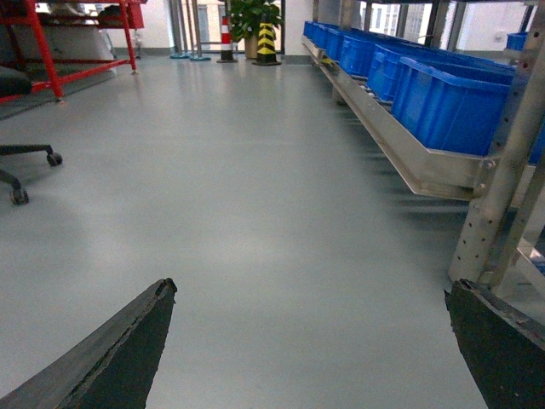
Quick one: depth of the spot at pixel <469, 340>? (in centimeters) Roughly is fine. 9 centimeters.
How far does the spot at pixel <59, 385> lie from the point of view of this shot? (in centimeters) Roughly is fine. 6 centimeters.
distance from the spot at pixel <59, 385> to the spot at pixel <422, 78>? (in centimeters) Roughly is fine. 96 centimeters.
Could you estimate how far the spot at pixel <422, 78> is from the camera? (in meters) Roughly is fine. 0.85 meters.
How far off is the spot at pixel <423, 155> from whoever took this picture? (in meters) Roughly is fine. 0.76 meters.
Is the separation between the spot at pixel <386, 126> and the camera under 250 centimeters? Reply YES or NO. YES.
